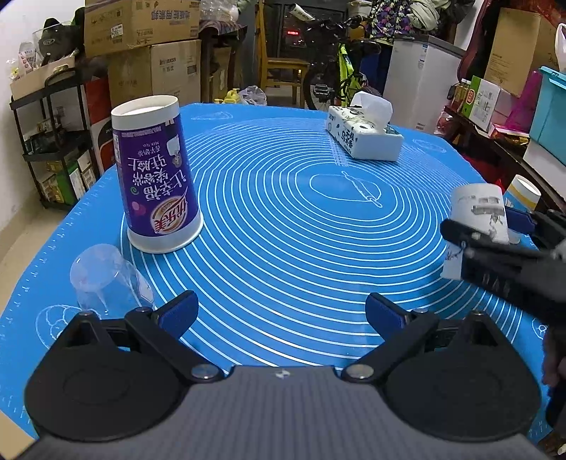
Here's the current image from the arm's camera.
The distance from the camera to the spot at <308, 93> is 63 inches.
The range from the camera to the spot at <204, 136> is 17 inches.
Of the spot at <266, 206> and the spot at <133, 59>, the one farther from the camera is the spot at <133, 59>.
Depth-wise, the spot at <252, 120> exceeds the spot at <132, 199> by 12 inches.
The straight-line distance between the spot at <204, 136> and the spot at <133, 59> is 26 inches.
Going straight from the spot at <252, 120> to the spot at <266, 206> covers 11 inches.
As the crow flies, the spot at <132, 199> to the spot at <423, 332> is 8 inches.
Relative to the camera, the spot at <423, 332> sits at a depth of 3 inches.
